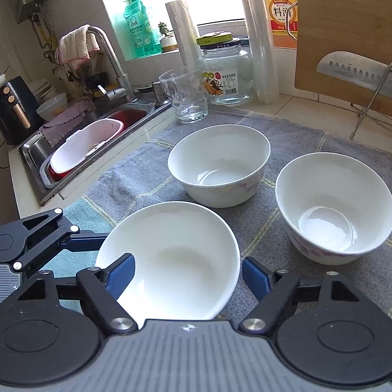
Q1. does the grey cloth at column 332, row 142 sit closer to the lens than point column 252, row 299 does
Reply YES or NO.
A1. NO

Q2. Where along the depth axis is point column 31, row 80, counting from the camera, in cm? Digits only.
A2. 114.4

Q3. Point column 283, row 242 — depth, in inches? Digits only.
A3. 7.7

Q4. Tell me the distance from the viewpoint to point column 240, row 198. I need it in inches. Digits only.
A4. 8.5

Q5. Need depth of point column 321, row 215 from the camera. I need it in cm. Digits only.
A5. 19.7

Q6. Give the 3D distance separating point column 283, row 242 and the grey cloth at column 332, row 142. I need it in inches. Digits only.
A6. 7.1

